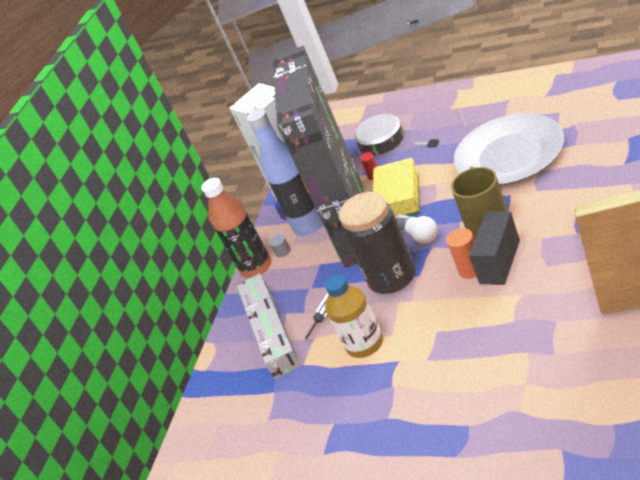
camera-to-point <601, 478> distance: 110 centimetres
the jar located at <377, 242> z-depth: 138 centimetres
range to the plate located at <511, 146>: 160 centimetres
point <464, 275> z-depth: 141 centimetres
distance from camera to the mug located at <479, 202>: 141 centimetres
